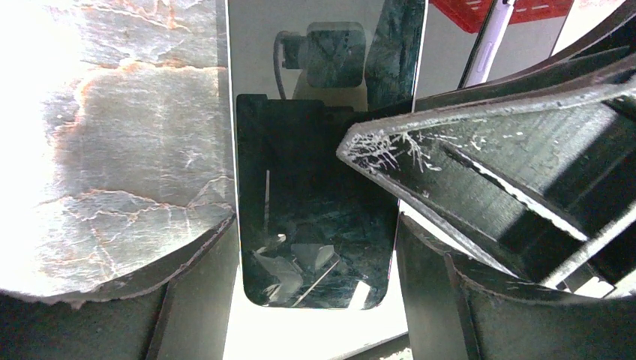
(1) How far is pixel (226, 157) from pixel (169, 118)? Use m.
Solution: about 0.028m
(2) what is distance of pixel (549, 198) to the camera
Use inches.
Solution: about 3.9in
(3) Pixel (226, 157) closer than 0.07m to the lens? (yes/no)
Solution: no
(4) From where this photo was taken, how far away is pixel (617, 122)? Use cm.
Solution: about 8.8cm
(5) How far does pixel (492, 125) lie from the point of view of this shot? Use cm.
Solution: about 9.9cm
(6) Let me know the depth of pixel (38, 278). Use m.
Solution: about 0.116m
